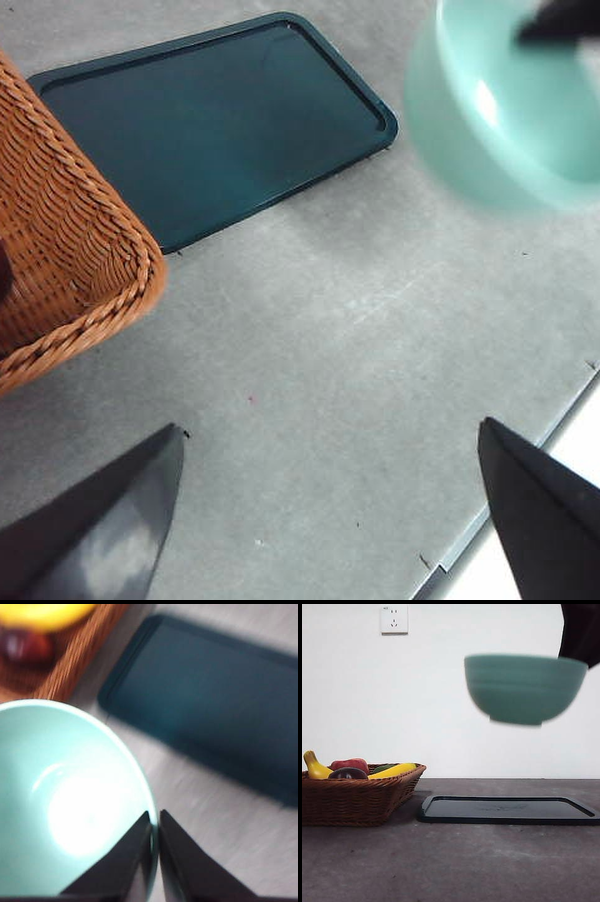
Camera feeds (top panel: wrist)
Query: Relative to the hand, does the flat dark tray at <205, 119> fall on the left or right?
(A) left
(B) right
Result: (A) left
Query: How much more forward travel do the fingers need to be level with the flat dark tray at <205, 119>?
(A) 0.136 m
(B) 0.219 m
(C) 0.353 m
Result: (C) 0.353 m
